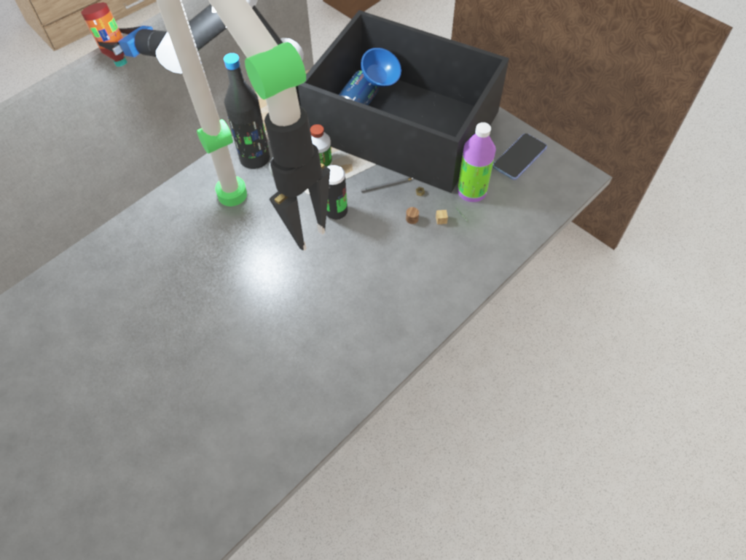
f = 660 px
[request] Quick one: depth of the phone at [519, 156]?
(A) 1.62 m (B) 1.08 m
[reply] (A)
[request] Which is nearer to the camera, would you say: the spot at pixel [386, 140] or the spot at pixel [352, 526]?
(A) the spot at pixel [352, 526] (B) the spot at pixel [386, 140]
[reply] (B)
[request] Work out how far the phone at [519, 156] is from the cylinder at [412, 215].
(A) 0.69 m (B) 0.33 m (C) 0.08 m (D) 0.16 m
[reply] (B)
[request] I'm checking: the bottle at [476, 165] further than 2 m from the camera?
(A) Yes (B) No
[reply] (B)
[request] Q: distance between the spot at pixel [307, 60] and the bottle at [476, 165]?
(A) 2.96 m (B) 1.75 m (C) 1.03 m (D) 5.01 m
[reply] (C)
